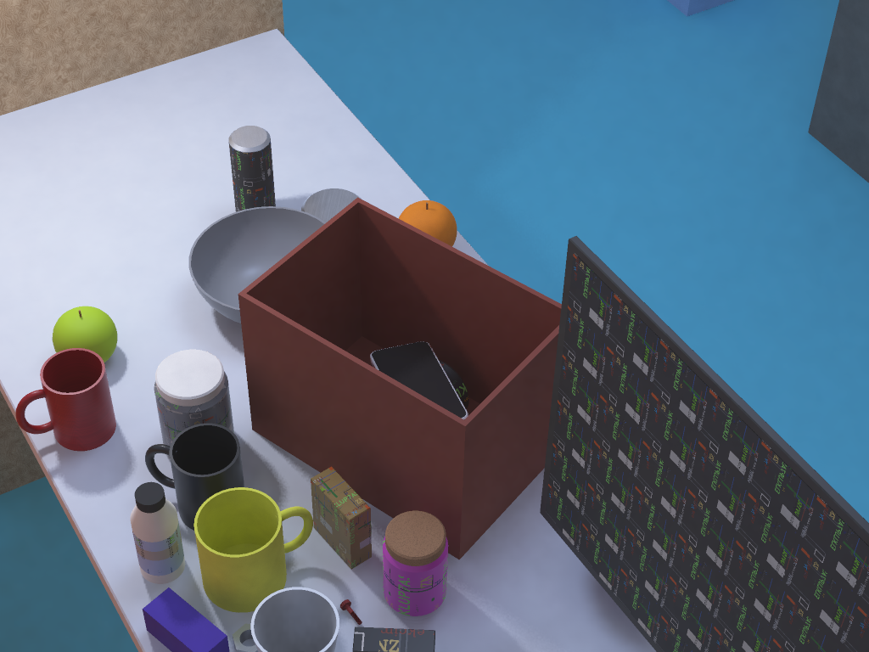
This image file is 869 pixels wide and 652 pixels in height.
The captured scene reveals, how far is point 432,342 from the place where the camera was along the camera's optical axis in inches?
71.29

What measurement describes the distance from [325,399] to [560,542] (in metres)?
0.301

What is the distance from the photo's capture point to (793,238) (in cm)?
319.3

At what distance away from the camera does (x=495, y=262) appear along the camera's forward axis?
3128 millimetres

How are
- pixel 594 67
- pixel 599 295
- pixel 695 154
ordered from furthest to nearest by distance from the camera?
pixel 594 67
pixel 695 154
pixel 599 295

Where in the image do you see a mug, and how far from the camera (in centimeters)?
(199, 458), 170.1 centimeters

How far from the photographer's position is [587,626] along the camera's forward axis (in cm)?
161.1

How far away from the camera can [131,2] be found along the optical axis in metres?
2.192

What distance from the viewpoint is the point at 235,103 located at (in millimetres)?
2226

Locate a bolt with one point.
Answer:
[347, 607]

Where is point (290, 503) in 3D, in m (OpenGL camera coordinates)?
(-0.160, -0.197, -1.718)

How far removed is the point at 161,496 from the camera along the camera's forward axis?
1.566 metres

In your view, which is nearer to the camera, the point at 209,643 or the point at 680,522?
the point at 680,522

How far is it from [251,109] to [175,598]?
86.6 centimetres

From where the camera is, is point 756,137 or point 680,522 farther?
point 756,137

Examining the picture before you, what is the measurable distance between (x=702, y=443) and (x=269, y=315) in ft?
1.880

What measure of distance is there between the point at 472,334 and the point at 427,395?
0.330ft

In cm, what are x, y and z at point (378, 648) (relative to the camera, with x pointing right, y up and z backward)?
(-5.5, -31.3, -150.0)

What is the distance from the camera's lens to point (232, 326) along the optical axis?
6.265 ft
